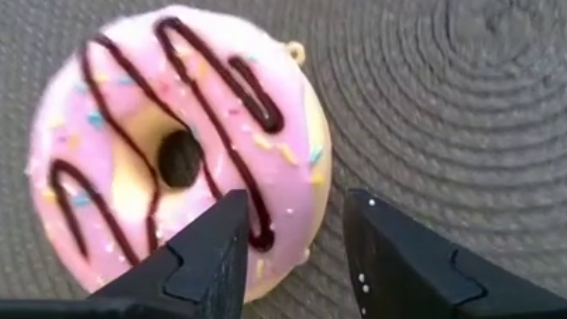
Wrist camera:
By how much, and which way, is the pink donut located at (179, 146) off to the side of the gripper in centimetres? 3.3 cm to the left
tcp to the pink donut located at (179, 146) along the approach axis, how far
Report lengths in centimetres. roughly 2.5 cm
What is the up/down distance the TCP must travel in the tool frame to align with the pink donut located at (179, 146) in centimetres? 0.6 cm up
